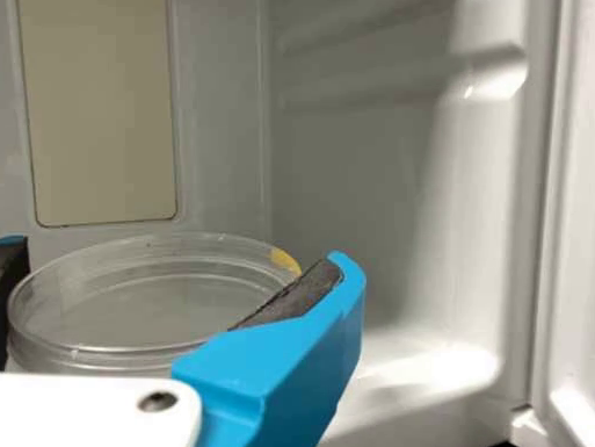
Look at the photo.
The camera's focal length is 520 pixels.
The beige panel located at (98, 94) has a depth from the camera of 35.2 centimeters.
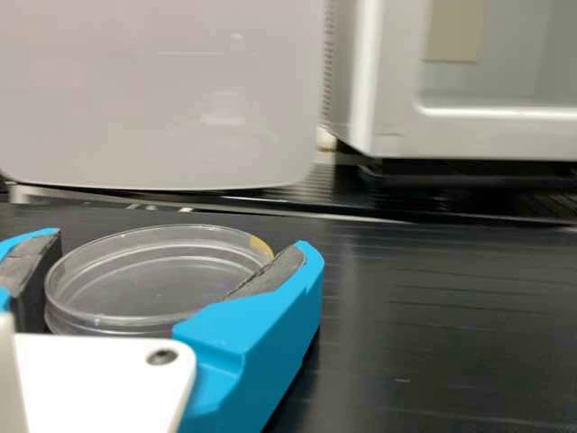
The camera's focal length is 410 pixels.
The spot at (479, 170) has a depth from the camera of 31.7 centimeters.
